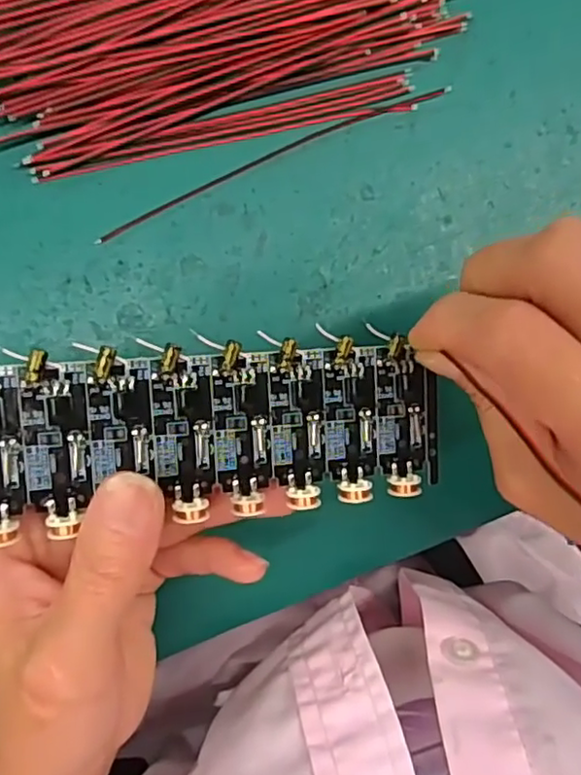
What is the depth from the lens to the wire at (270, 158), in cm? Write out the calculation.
Opposite edges: (100, 238), (444, 87)
Real span across the line of sight ≈ 13.1 cm
Span in the image = √((444 - 100)² + (238 - 87)²) = 376 px
Focal length ≈ 640 px
Depth = focal length · real span / span in the image = 640 · 13.1 / 376 = 22.3 cm
